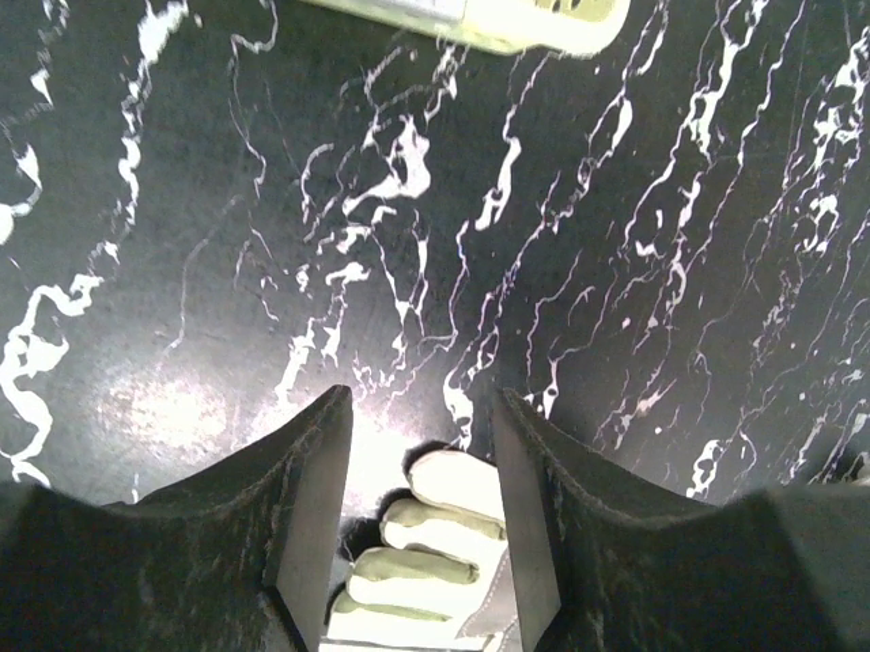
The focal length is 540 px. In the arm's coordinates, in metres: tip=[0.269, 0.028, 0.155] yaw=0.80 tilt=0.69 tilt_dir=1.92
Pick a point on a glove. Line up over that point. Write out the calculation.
Glove: at (432, 590)
Where the gripper would land: (331, 298)
Error right in the picture ≈ 0.054 m
Error up in the picture ≈ -0.187 m
Picture right, in the arm's axes = (cos(yaw), sin(yaw)) = (cos(0.80), sin(0.80)) = (0.697, 0.717)
Picture up, in the arm's axes = (-sin(yaw), cos(yaw)) = (-0.717, 0.697)
Move = error right * picture right + error up * picture up = 0.054 * (0.697, 0.717) + (-0.187) * (-0.717, 0.697) = (0.172, -0.092) m
New position = tip + move = (0.269, 0.028) + (0.172, -0.092) = (0.441, -0.064) m
Distance to move = sqrt(0.172^2 + (-0.092)^2) = 0.195 m
Lined up before moving (within 0.02 m)? 0.195 >= 0.02, so no
